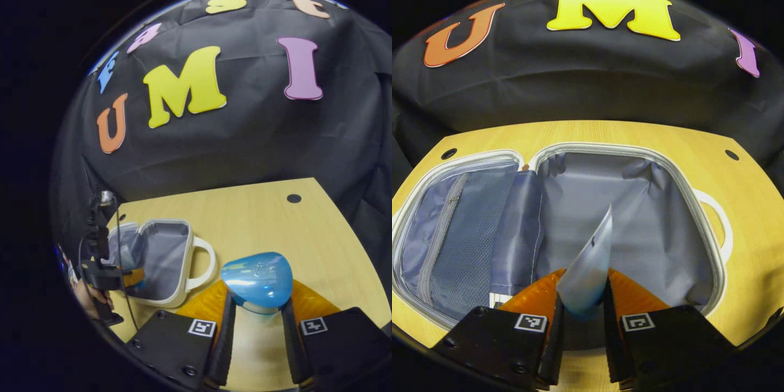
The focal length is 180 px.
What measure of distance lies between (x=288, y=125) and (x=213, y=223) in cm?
51.2

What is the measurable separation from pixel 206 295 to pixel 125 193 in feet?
3.070

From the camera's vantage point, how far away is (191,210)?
718mm

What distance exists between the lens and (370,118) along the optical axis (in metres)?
0.436

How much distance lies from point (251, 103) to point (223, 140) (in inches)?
7.88

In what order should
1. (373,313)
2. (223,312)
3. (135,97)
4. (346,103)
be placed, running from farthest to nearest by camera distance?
(135,97)
(346,103)
(373,313)
(223,312)

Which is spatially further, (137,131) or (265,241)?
(137,131)

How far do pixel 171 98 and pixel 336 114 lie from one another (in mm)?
676

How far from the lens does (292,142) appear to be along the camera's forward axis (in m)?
0.622

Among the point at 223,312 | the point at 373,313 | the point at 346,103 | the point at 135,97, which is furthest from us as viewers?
the point at 135,97

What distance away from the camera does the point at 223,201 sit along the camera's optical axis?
70.6 centimetres

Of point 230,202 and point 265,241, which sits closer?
point 265,241

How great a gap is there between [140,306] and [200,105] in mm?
782

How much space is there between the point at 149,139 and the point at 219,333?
80.1 centimetres

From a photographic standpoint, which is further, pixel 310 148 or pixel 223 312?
pixel 310 148

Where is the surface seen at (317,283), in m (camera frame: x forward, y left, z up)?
(0.297, -0.270, -0.234)

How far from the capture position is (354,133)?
1.678 ft

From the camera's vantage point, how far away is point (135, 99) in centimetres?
64.9

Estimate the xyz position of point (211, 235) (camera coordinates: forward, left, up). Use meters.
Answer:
(0.561, -0.047, -0.142)

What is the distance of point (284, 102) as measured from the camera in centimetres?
52.4

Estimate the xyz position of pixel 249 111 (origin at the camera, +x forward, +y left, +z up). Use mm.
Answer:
(585, -171, 363)

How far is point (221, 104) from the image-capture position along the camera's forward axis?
1.962 feet

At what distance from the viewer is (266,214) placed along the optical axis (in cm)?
56.8
